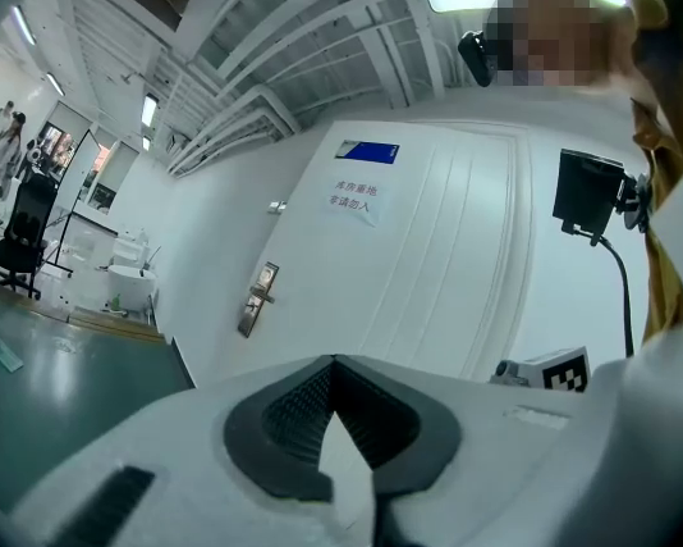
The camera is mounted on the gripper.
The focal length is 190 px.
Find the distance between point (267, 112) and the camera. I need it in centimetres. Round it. 120 cm
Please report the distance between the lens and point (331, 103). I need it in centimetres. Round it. 128 cm
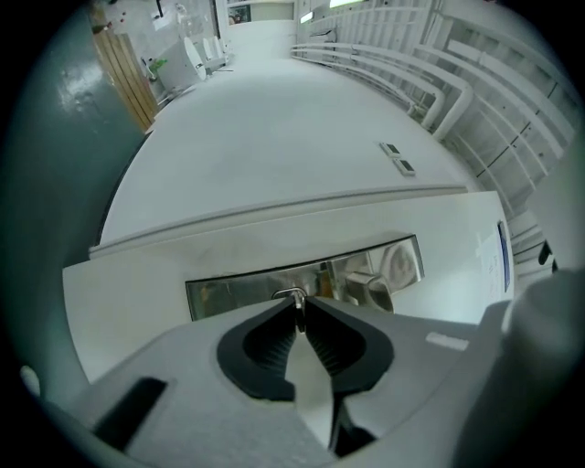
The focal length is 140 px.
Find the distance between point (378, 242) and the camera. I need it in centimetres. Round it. 16 cm
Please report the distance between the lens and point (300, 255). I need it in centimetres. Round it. 15 cm
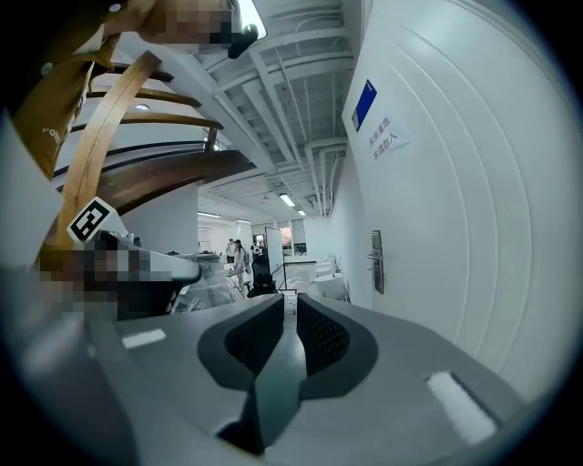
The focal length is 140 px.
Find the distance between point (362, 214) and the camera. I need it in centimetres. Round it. 137 cm
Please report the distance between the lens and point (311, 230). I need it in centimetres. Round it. 494 cm
